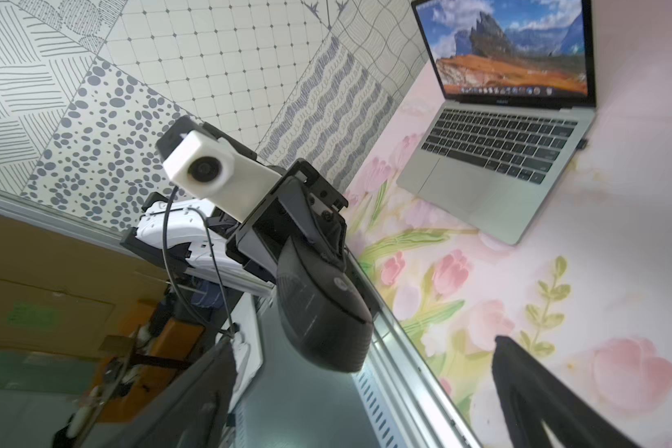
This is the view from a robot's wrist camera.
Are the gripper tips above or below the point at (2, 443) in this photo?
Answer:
Above
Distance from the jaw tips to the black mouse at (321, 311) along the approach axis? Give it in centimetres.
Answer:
Roughly 3.3 centimetres
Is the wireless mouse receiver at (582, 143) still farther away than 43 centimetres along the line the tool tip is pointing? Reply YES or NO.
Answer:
NO
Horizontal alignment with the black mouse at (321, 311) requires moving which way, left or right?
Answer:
Left
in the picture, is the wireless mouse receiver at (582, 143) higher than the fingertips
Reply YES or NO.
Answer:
YES
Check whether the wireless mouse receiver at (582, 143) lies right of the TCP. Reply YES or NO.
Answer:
YES
